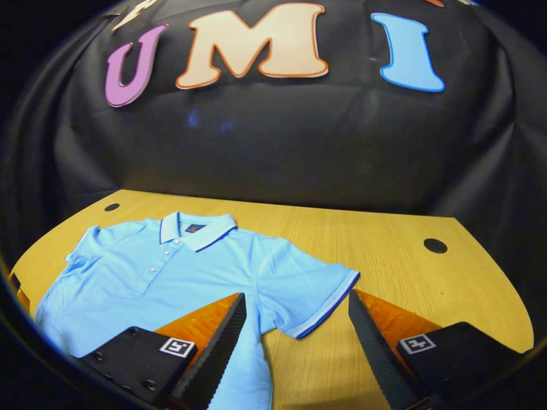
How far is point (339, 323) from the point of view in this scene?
0.650 feet

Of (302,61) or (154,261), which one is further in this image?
(302,61)

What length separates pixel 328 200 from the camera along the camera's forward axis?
48.6cm

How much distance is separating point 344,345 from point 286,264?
6.61 inches

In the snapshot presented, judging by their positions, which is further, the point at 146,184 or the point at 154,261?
the point at 146,184

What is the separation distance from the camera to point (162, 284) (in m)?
0.256

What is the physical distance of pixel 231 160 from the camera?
48.6 cm

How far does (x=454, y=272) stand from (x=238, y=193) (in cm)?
52.7

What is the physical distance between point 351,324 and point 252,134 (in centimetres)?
44.8

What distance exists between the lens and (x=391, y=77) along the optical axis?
310 mm

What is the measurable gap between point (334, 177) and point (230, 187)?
263 millimetres

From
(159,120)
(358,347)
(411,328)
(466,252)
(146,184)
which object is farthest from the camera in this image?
(146,184)

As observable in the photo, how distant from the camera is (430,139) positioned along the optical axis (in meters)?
0.351

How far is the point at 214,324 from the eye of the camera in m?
0.095

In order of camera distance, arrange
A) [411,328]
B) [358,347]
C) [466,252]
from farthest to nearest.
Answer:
[466,252] → [358,347] → [411,328]

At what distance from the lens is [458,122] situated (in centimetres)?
30.6

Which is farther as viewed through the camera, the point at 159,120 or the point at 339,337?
the point at 159,120

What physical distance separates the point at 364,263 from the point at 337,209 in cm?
20.6

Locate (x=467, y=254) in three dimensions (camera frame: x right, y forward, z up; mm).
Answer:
(393, 268, -120)

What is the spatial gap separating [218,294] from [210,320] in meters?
0.157

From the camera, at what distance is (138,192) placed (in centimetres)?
61.2

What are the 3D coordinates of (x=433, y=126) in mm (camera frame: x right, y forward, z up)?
(362, 334, 211)

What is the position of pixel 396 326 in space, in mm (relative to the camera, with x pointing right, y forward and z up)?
(62, 76, -74)
